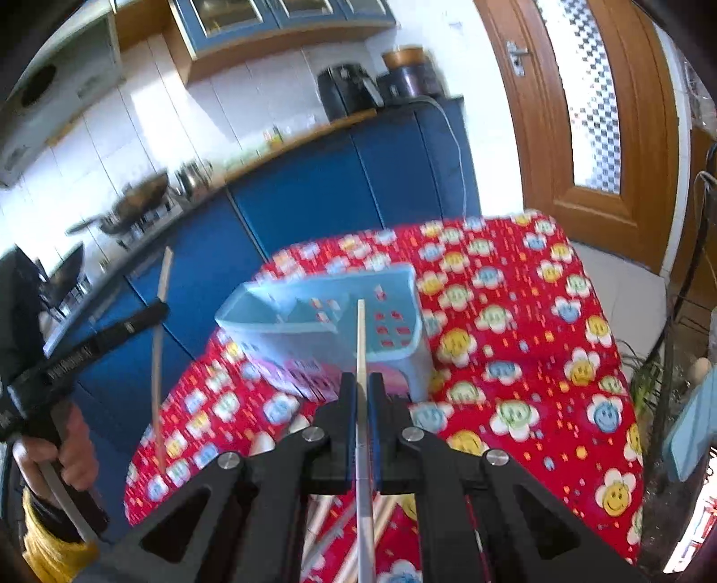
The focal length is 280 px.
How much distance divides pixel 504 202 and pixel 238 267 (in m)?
1.410

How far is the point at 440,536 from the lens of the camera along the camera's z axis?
4.2 cm

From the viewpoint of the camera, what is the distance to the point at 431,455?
6.8 cm

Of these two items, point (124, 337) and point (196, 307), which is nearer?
point (124, 337)

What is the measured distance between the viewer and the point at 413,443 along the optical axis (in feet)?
0.239

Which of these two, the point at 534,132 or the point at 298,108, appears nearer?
the point at 534,132

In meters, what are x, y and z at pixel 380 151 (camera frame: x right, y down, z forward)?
(0.081, -0.610, 0.920)

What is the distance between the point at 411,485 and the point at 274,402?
0.260 meters

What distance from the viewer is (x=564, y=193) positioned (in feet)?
3.255

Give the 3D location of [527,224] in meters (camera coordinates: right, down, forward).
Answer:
(0.276, -0.144, 0.374)

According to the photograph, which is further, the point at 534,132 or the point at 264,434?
the point at 534,132

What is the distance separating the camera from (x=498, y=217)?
412mm

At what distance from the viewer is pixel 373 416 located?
8.9 cm

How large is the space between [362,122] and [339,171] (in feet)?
0.719

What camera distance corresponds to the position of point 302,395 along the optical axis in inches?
11.39

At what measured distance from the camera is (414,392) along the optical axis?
0.765ft

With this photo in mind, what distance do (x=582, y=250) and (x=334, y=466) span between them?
1.567 m

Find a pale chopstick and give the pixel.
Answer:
(361,332)
